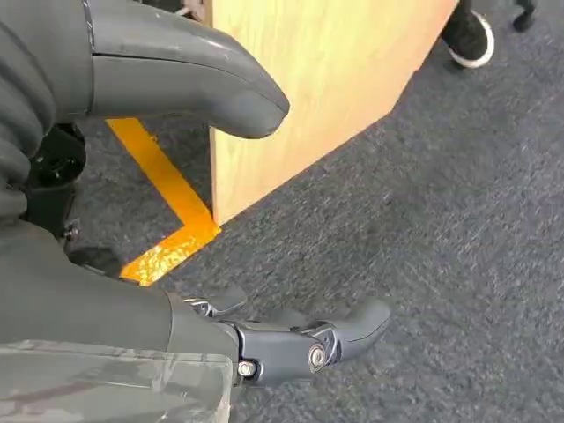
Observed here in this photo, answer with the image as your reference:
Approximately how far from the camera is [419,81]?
3.297 feet

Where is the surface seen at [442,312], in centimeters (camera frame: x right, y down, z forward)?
(32.4, 20.3, 75.7)

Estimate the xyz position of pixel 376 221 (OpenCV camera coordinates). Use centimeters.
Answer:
(20.5, 2.2, 82.2)

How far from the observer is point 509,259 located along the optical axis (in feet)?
2.730

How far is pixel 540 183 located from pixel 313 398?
75.9cm

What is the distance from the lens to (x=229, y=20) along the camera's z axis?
14.33 inches

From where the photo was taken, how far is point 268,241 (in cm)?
77.0

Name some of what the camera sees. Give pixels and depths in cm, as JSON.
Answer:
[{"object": "carpeted floor", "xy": [487, 263], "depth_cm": 81.8}]

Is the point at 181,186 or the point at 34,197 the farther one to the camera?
the point at 181,186

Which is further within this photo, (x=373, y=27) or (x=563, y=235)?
(x=563, y=235)

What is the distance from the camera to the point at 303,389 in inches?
26.19

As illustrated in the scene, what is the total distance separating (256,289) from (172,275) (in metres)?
0.161

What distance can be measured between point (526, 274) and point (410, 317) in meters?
0.304

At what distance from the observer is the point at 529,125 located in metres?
1.002

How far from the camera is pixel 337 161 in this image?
0.867 metres

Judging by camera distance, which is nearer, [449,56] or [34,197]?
[34,197]

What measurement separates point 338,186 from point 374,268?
0.195m

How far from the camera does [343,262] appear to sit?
0.773 metres
